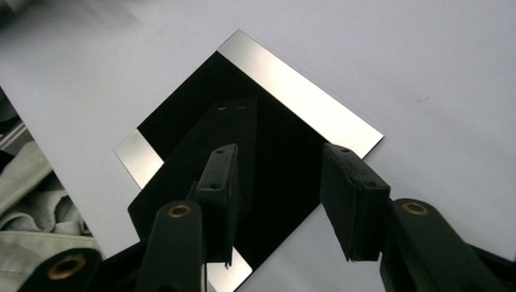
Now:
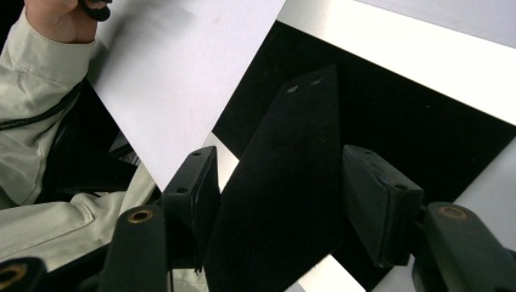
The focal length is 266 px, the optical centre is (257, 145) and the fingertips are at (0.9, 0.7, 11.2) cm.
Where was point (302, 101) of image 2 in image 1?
[229, 119]
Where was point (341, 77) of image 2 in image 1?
[259, 108]
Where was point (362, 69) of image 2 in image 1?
[274, 107]
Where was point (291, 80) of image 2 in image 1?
[221, 101]
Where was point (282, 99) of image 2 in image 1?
[212, 113]
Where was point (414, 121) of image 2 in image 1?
[302, 149]
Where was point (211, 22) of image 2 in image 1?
[154, 31]
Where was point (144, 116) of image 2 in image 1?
[54, 98]
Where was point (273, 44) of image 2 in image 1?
[210, 69]
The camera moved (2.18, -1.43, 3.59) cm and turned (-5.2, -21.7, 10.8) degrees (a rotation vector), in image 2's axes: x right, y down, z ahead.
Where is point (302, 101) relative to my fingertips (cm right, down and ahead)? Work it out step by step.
Match in image 1: (229, 119)
Lens distortion: small
With the camera's turn undone = (229, 119) rotated by (5.2, 21.7, -10.8) degrees = (324, 89)
Shift in x = 324 - 302 = 22 px
Pixels from centre = 324 - 257 = 67 px
Depth = (focal length · move right - pixels from centre · move ahead) / shift = (266 · 2.18 - 67 · 3.59) / 22 = (579.88 - 240.53) / 22 = 339.35 / 22 = 15.4 cm
Right of the camera = (x - centre x) · depth / focal length = (302 - 257) · 15.4 / 266 = 2.6 cm
Down from the camera = (y - centre y) · depth / focal length = (101 - 145) · 15.4 / 266 = -2.5 cm
From the fingertips = (right, down, depth) - fingertips = (2.6, -2.5, 15.4) - (0.9, 0.7, 11.2) = (1.7, -3.2, 4.2) cm
Between the fingers? no
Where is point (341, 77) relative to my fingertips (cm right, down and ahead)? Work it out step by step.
Match in image 1: (259, 108)
Lens distortion: small
With the camera's turn undone = (259, 108) rotated by (5.2, 21.7, -10.8) degrees = (355, 69)
Shift in x = 355 - 341 = 14 px
Pixels from centre = 355 - 257 = 98 px
Depth = (focal length · move right - pixels from centre · move ahead) / shift = (266 · 2.18 - 98 · 3.59) / 14 = (579.88 - 351.82) / 14 = 228.06 / 14 = 16.3 cm
Right of the camera = (x - centre x) · depth / focal length = (341 - 257) · 16.3 / 266 = 5.1 cm
Down from the camera = (y - centre y) · depth / focal length = (77 - 145) · 16.3 / 266 = -4.2 cm
From the fingertips = (right, down, depth) - fingertips = (5.1, -4.2, 16.3) - (0.9, 0.7, 11.2) = (4.2, -4.9, 5.1) cm
Between the fingers? no
